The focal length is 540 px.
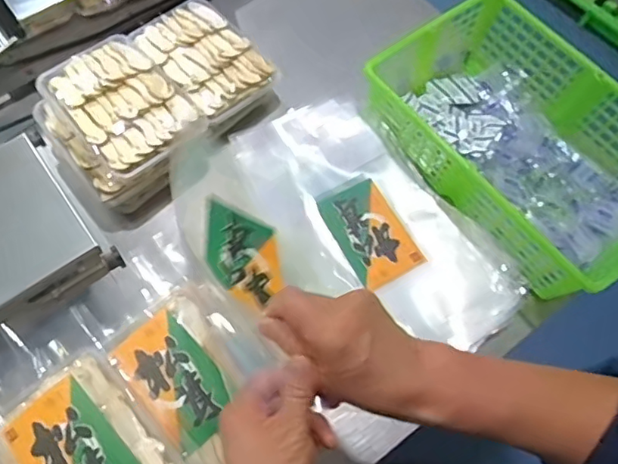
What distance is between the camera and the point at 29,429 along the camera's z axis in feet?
1.454

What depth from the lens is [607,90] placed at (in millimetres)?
676

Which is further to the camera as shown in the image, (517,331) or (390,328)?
(517,331)

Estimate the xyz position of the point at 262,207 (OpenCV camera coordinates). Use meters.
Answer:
(-0.055, -0.029, 0.617)

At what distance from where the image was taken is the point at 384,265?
64.3 cm

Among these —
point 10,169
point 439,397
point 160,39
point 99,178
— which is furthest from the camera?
point 160,39

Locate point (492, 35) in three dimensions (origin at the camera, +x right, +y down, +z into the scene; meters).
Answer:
(0.232, -0.254, 0.739)

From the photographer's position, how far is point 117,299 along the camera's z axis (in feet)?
1.894

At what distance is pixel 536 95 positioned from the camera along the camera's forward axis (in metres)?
0.734

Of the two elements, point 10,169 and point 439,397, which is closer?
point 439,397

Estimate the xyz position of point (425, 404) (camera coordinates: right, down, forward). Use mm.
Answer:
(73, 112, 370)

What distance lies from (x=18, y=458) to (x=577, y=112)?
0.719 meters

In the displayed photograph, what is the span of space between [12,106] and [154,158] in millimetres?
278

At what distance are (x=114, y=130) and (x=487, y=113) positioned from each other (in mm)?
465

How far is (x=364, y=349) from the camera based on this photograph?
1.192ft

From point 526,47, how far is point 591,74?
8.3cm

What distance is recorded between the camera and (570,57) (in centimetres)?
68.8

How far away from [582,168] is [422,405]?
475 mm

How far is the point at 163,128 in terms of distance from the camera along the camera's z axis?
1.997ft

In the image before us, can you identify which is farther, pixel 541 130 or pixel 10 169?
pixel 541 130

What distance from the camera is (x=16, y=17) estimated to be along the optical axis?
64.1 cm

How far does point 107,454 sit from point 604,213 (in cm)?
60.2

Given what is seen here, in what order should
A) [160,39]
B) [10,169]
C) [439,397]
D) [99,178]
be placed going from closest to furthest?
[439,397]
[10,169]
[99,178]
[160,39]
